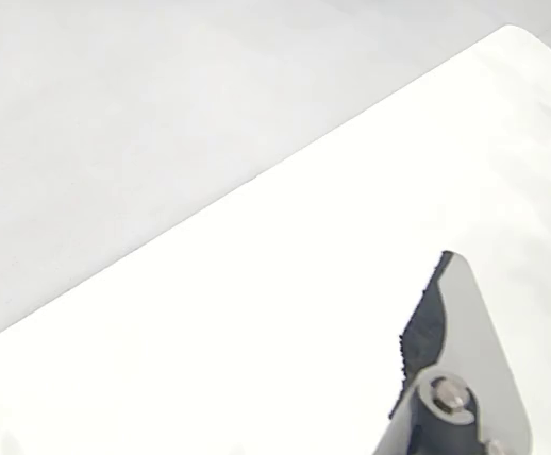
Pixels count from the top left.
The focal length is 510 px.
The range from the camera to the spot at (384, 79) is 1.68 meters.
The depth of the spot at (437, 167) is 0.50 meters.
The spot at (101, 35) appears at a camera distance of 1.37 meters.
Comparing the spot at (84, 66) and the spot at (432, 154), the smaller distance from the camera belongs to the spot at (432, 154).
